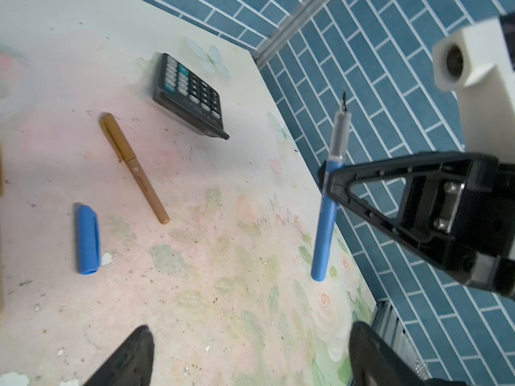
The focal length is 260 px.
Counting items across the picture from one side, which side, left or right, should you count from for the tan pen at (111,128) to be counted before the blue pen at (337,150)? Left.
Moving from the black calculator to the blue pen at (337,150), does the horizontal pixel coordinate increase? Yes.
Moving straight at a fixed speed, which of the black calculator or the blue pen at (337,150) would take the camera fewer seconds to touch? The blue pen.
If the gripper's lateral error is its position minus the black calculator's, with leftward positive in the camera view, is that error positive or negative? Negative.
Suppose a sound pulse were emitted from the camera. Which would it hit later, the blue pen at (337,150) or the black calculator? The black calculator.
Which way, left or right, should you tell someone standing in front of the camera and facing it to turn so the tan pen at (111,128) is straight ahead? Right.
